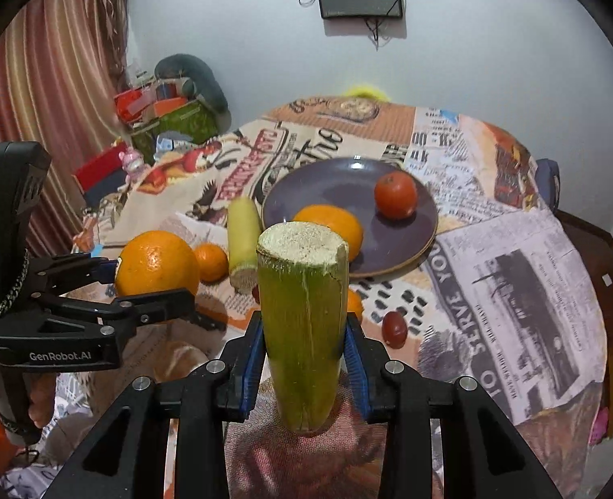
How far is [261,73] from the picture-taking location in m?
1.183

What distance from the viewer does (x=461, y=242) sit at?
0.757ft

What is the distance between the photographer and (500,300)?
0.602 feet

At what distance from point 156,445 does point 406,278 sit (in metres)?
0.218

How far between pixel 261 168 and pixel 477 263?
1.055 feet

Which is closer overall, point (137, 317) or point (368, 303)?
point (137, 317)

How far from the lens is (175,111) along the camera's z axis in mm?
1163

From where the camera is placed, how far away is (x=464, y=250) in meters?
0.224

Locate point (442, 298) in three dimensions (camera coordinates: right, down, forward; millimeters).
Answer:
(123, 43, 199)

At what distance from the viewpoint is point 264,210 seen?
271mm

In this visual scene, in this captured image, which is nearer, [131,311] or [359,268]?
[131,311]

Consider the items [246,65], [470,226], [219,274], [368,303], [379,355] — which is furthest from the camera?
[246,65]

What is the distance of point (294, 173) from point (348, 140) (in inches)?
7.84

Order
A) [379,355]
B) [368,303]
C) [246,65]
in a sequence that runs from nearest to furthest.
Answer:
[379,355], [368,303], [246,65]

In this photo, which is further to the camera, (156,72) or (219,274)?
(156,72)

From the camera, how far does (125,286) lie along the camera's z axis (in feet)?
0.414

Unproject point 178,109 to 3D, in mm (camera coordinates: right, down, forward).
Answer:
(-748, -834, 1180)

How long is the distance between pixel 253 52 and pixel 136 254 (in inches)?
58.82

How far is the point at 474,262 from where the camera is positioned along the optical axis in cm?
21.4

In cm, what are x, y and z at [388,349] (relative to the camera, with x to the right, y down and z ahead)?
(6.2, 7.5, 17.2)

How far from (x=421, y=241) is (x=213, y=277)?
20.0cm

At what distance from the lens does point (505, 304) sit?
17.9 centimetres

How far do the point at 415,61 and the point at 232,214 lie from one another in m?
1.245
